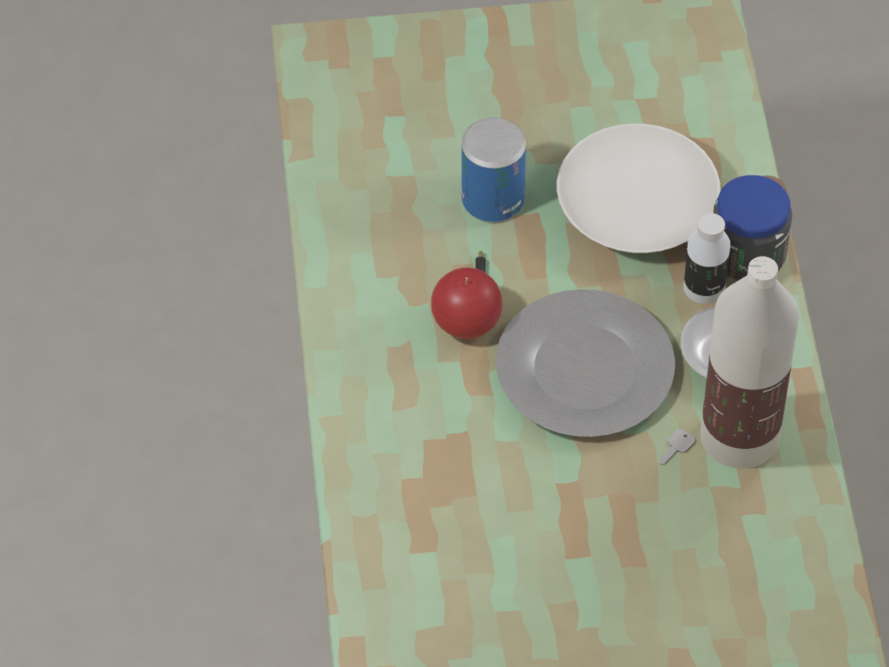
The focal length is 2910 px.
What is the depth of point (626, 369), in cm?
327.7
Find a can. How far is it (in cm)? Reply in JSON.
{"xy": [493, 169], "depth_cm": 331.8}
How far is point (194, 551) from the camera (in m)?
4.105
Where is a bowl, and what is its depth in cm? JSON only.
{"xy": [637, 188], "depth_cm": 342.6}
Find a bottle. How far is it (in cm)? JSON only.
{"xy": [707, 260], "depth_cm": 326.6}
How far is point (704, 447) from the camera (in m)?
3.218
